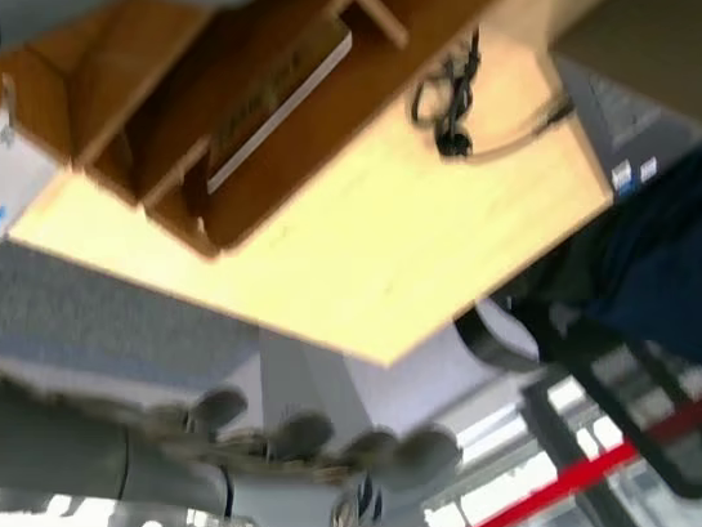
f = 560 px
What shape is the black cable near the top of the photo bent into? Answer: Tangled loops
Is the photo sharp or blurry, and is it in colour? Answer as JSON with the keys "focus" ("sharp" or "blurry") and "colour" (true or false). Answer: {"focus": "blurry", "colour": true}
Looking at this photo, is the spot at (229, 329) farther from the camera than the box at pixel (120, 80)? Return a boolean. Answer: true
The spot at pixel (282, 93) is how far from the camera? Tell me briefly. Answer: Maybe 154 millimetres.
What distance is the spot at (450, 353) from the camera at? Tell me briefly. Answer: It's roughly 2491 millimetres from the lens.
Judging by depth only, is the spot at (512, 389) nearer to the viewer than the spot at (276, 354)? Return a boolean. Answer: false
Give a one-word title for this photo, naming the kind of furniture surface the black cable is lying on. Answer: Tabletop
